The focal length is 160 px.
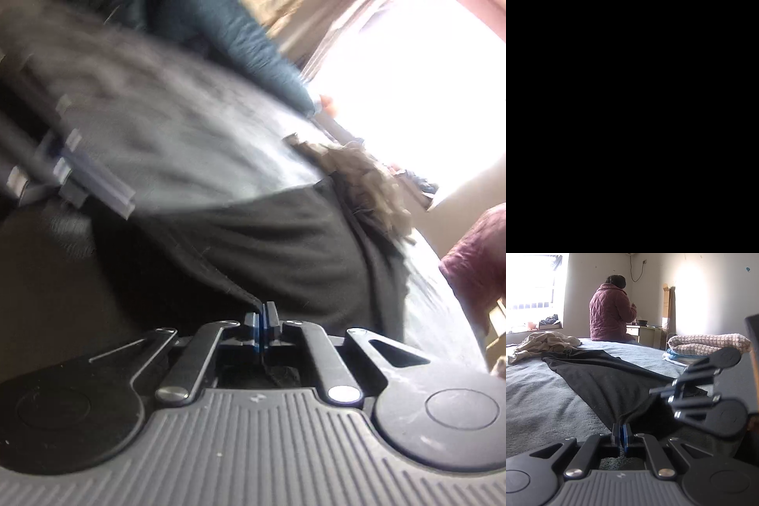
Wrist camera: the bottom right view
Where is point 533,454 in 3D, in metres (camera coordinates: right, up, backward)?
(-0.052, -0.039, -0.064)

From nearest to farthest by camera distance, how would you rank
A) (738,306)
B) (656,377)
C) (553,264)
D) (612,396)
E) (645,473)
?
(645,473) → (612,396) → (656,377) → (738,306) → (553,264)

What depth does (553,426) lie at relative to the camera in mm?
184

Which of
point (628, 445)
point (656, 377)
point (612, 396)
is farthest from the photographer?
point (656, 377)

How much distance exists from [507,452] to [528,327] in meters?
2.60

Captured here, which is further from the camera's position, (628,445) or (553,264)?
(553,264)

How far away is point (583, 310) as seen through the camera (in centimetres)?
216.4

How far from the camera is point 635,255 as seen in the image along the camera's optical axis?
222.0 cm

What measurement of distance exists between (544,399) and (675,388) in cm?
22.6

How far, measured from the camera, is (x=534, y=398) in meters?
0.26

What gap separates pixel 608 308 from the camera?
1345 millimetres

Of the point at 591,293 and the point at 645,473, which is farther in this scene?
the point at 591,293

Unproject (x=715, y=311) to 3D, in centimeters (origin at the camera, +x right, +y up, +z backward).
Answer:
(93.8, 77.1, -146.9)

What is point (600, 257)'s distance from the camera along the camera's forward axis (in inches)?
79.26

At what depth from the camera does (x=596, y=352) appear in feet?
1.87

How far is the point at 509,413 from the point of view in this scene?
0.626 ft

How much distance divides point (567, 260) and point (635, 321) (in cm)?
149.3

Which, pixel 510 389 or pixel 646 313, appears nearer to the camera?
pixel 510 389

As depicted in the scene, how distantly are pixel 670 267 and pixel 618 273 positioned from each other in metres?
0.94

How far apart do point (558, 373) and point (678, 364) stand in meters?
0.42

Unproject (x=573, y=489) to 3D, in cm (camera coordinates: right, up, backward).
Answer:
(-2.2, -4.1, -4.5)

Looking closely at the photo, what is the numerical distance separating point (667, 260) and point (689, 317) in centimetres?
100.9

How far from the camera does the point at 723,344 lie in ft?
1.41
